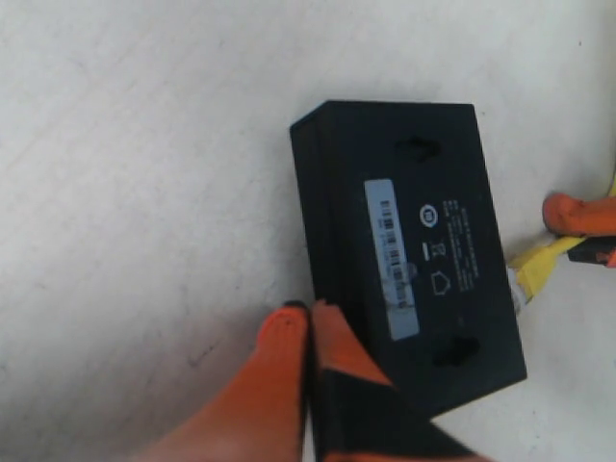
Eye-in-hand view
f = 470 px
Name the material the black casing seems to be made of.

Hard plastic.

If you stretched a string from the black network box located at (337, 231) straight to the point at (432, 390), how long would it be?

Approximately 4.4 centimetres

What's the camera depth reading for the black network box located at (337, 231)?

Approximately 11.5 centimetres

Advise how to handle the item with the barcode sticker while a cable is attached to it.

Lift gently, without tugging the cable.

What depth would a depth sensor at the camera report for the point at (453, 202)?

Approximately 12.6 centimetres

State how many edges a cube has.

A cube has twelve edges.

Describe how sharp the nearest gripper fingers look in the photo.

Blurry and out of focus.

